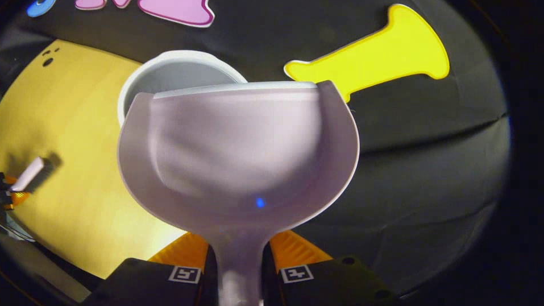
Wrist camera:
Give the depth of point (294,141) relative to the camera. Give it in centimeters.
17.8

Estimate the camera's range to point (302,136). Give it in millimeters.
179

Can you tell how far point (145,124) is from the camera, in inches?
6.0

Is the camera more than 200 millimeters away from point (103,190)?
yep

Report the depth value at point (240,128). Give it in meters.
0.173

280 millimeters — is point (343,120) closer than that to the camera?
yep

